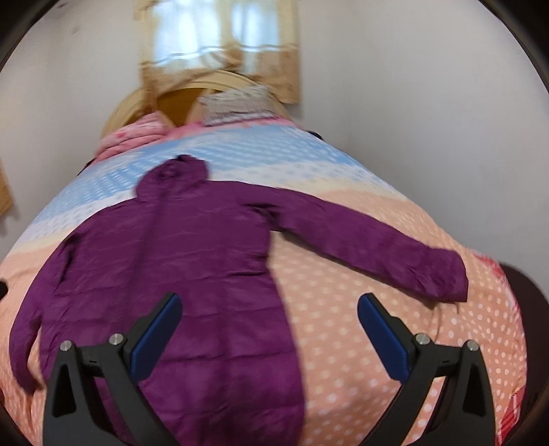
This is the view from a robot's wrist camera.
Measured from the camera, point (296, 130) is 107.1 cm away.
The depth of point (329, 121) is 177.2 cm.
Taking depth into account, point (167, 390) and point (353, 155) are 206.8 cm apart.
Out of point (353, 155) and point (167, 390), the one further from the camera is point (353, 155).
The offset in depth of point (406, 172) relative to point (180, 222) is 77.1 cm.
The camera depth at point (368, 397) is 15.2 cm.
